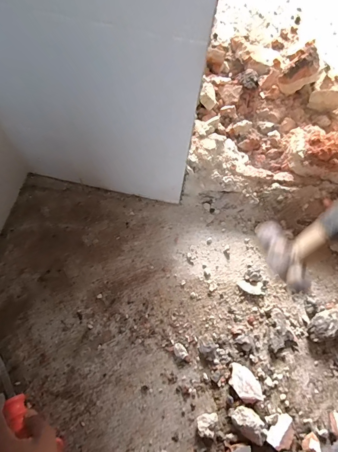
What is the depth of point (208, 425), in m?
0.454
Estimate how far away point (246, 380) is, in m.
0.483
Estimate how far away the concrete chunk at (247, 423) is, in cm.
46.2
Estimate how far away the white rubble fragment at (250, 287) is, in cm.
55.7
